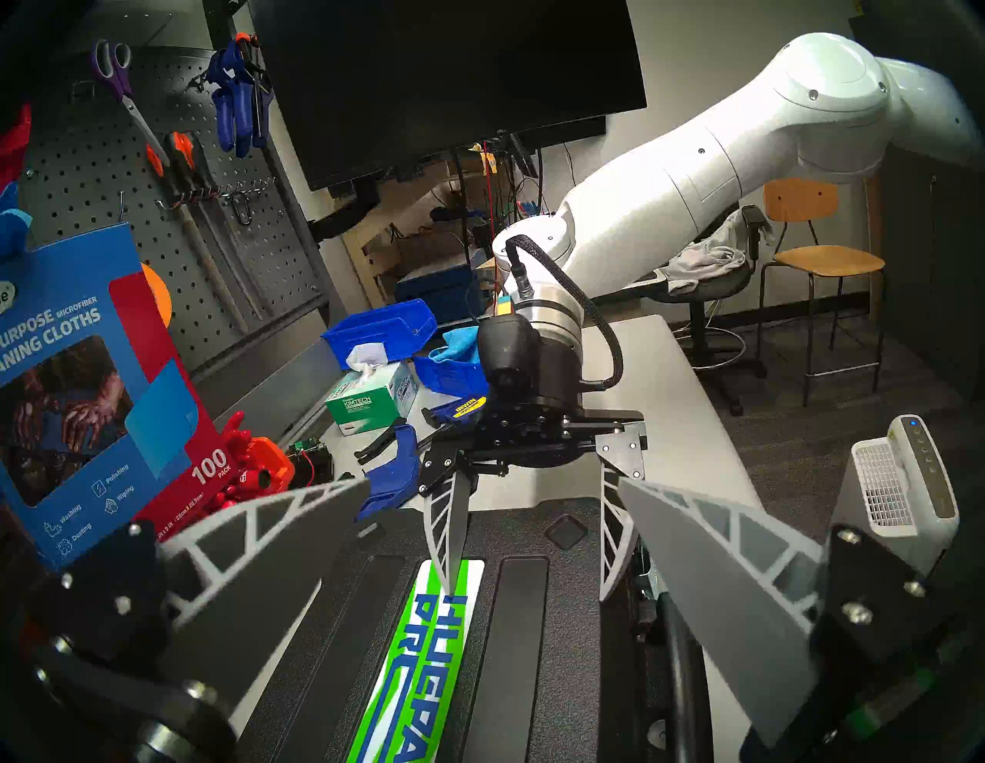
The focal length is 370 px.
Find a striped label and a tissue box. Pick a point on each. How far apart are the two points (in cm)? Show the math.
Striped label: pixel (401, 724), depth ~ 14.8 cm
Tissue box: pixel (364, 406), depth ~ 62.0 cm
Difference in the image plane ~ 20.9 cm
Depth difference = 62.0 - 14.8 = 47.2 cm
Distance = sqrt(difference in the image plane**2 + depth difference**2) = sqrt(20.9**2 + 47.2**2) = 51.6 cm
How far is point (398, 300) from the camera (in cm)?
101.7
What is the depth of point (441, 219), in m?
1.59
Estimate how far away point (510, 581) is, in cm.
20.5
